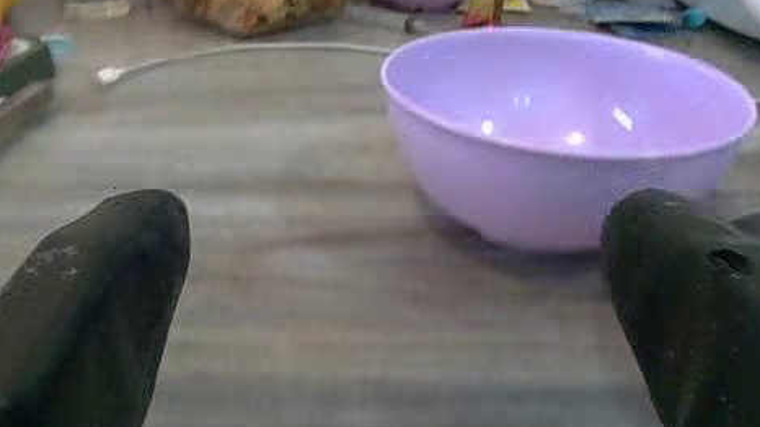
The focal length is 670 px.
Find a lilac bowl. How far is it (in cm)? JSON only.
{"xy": [565, 132], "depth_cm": 30.4}
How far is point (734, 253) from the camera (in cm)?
7.5
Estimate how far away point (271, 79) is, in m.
0.438
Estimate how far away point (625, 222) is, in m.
0.095
